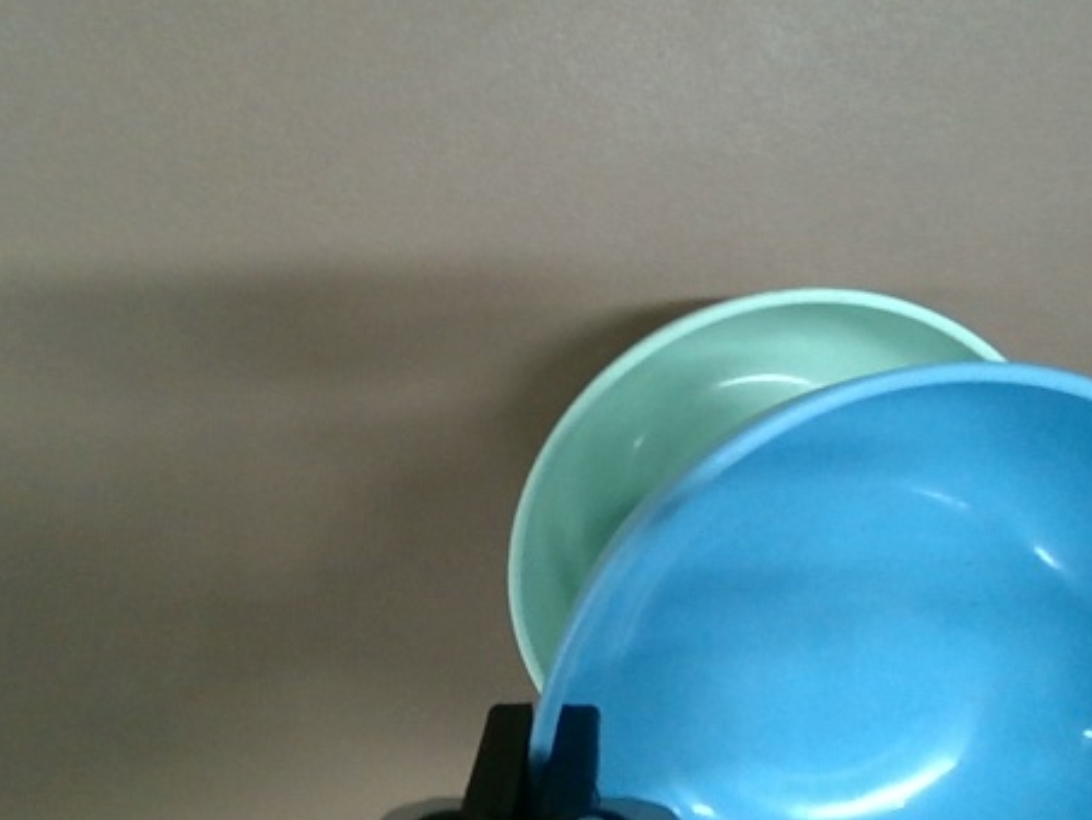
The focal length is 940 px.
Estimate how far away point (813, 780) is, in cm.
18.1
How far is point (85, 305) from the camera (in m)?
0.240
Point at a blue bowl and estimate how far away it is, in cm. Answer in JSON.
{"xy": [967, 630], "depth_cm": 17.6}
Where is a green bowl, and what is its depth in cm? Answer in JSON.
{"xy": [695, 382], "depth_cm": 23.6}
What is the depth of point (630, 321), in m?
0.252
